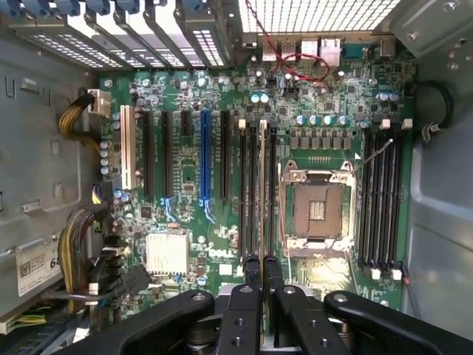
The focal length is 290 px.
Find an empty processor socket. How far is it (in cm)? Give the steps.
Pixel: (316, 210)
Endpoints: (317, 183), (317, 239)
Size in pixels = 239 - 183 = 56 px
Real size ≈ 5.8 cm
Depth = focal length · real size / size in pixels = 290 · 5.8 / 56 = 30.0 cm
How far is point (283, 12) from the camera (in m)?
0.217
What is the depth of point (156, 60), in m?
0.275
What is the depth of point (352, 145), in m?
0.292
